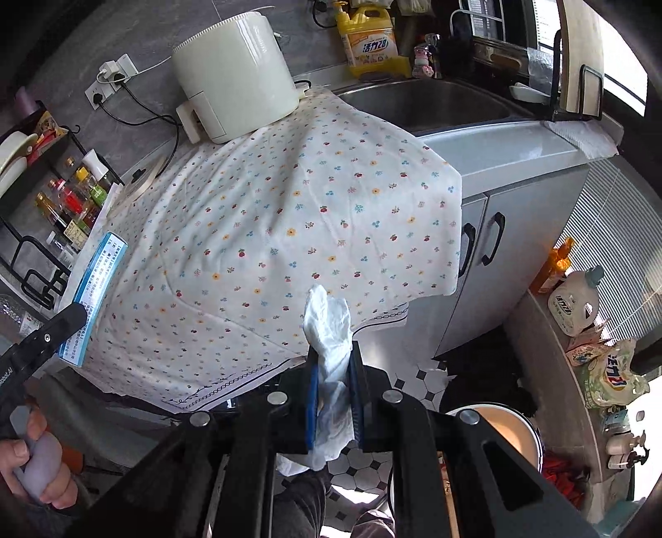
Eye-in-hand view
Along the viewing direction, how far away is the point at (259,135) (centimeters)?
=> 40.4
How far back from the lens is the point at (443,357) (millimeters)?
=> 969
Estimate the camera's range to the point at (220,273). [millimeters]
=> 237
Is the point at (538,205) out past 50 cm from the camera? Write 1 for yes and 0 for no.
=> 0
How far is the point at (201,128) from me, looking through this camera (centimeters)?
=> 46.9
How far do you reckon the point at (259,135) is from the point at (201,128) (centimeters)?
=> 21.1
